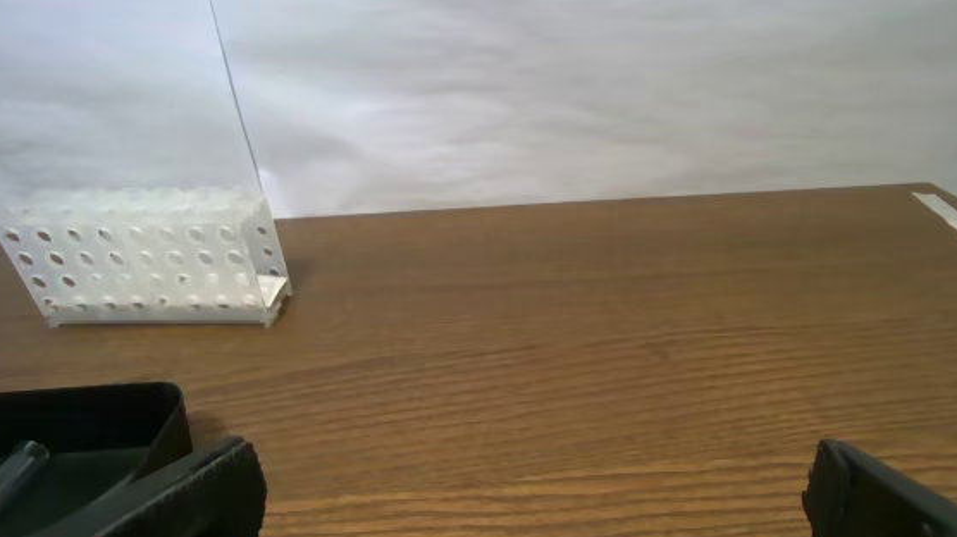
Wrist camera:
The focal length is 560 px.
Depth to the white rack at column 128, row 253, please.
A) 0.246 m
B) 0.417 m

B)

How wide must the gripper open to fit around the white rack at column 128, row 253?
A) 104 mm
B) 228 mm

A)

